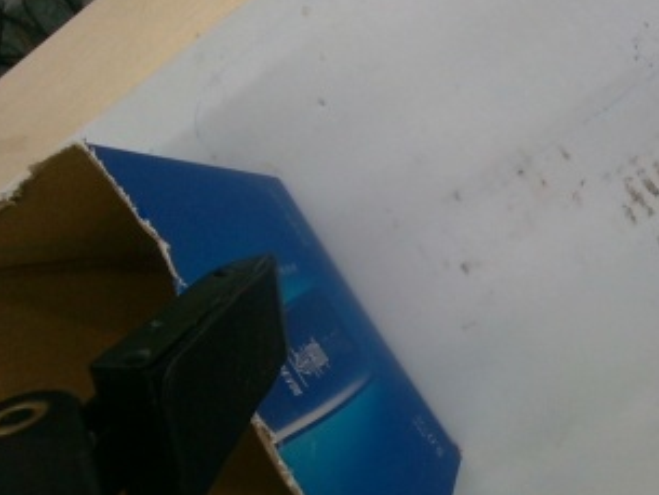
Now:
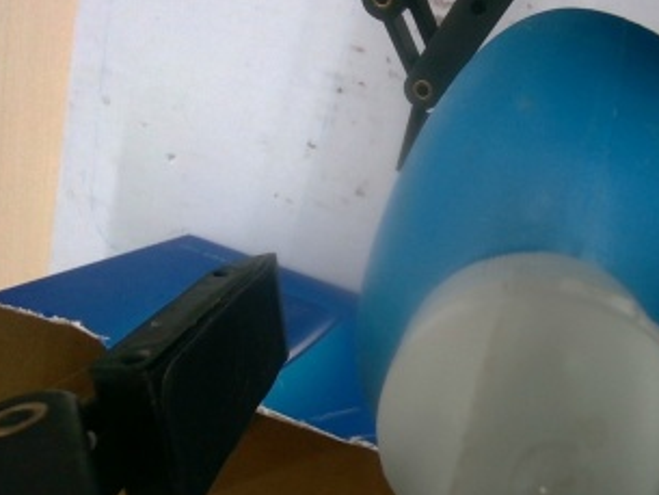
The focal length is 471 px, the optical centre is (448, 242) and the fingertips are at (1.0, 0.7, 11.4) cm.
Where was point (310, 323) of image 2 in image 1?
[350, 369]
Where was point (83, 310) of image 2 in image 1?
[172, 227]
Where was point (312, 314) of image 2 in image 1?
[354, 357]
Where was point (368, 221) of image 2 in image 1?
[453, 299]
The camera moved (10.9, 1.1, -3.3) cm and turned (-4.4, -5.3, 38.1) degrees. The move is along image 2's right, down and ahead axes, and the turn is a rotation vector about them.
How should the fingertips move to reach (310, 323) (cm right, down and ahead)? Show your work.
Same point in image 1: (350, 369)
Lens distortion: small
Corrected for the turn = (350, 369) rotated by (4.4, 5.3, -38.1) degrees = (478, 351)
Shift in x = 478 - 310 = 168 px
Pixels from centre = 478 - 448 = 30 px
Depth = (focal length * move right - pixels from centre * move ahead) / shift = (471 * 10.9 - 30 * (-3.3)) / 168 = (5133.9 - (-99)) / 168 = 5232.9 / 168 = 31.1 cm
Right of the camera = (x - centre x) * depth / focal length = (310 - 448) * 31.1 / 471 = -9.1 cm
Down from the camera = (y - centre y) * depth / focal length = (323 - 242) * 31.1 / 471 = 5.3 cm
Offset = (right, down, depth) - fingertips = (-9.1, 5.3, 31.1) - (1.0, 0.7, 11.4) = (-10.1, 4.6, 19.7) cm
Is that point where the fingertips would close? no
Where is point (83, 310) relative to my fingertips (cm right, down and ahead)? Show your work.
Same point in image 1: (172, 227)
Lens distortion: small
Corrected for the turn = (172, 227) rotated by (4.4, 5.3, -38.1) degrees = (262, 346)
Shift in x = 262 - 83 = 179 px
Pixels from centre = 262 - 448 = -186 px
Depth = (focal length * move right - pixels from centre * move ahead) / shift = (471 * 10.9 - (-186) * (-3.3)) / 179 = (5133.9 - 613.8) / 179 = 4520.1 / 179 = 25.3 cm
Right of the camera ~ -19.9 cm
Down from the camera ~ 3.7 cm
Offset = (right, down, depth) - fingertips = (-19.9, 3.7, 25.3) - (1.0, 0.7, 11.4) = (-20.9, 3.0, 13.9) cm
Is that point where the fingertips would close? no
